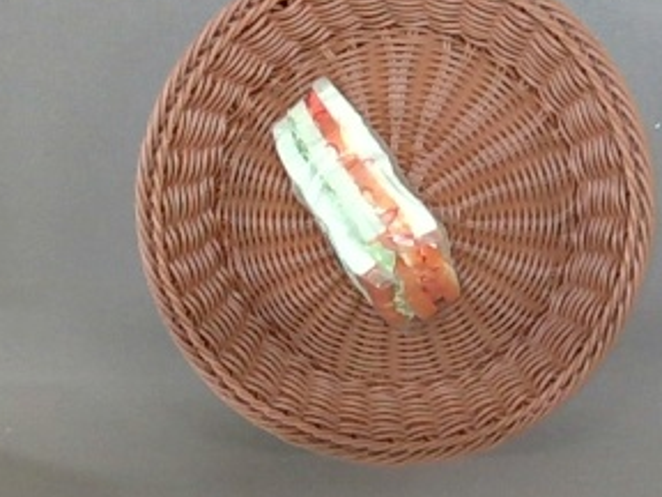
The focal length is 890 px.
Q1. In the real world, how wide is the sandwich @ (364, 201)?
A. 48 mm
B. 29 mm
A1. A.

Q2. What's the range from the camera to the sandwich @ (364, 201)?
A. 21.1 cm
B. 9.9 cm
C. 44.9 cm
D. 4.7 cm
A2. C.

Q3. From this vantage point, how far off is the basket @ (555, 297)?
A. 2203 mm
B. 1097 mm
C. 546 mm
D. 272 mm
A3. C.

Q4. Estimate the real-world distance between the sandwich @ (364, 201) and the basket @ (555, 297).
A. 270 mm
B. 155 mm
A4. B.

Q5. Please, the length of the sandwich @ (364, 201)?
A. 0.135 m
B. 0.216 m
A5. A.

